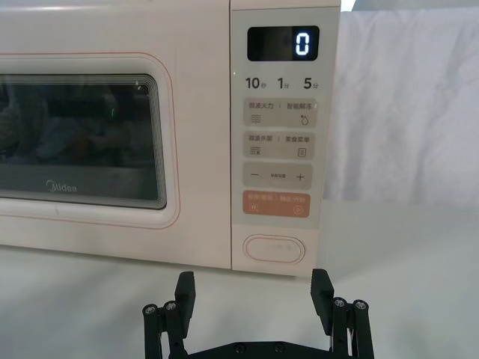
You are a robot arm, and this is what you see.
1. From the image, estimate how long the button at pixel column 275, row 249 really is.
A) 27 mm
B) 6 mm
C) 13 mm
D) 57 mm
D
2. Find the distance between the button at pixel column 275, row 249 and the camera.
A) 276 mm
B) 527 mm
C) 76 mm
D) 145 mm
A
